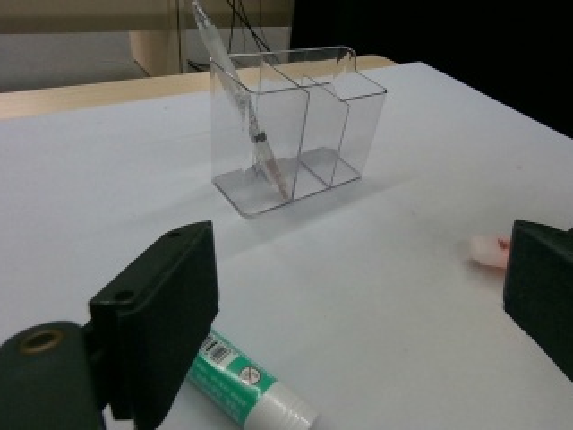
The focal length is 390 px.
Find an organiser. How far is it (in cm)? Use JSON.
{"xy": [359, 126], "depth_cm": 31.2}
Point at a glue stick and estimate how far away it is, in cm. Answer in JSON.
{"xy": [251, 386], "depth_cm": 17.4}
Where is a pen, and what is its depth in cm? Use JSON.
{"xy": [239, 99], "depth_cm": 24.3}
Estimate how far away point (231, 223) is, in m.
0.287
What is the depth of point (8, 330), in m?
0.196
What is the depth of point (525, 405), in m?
0.218
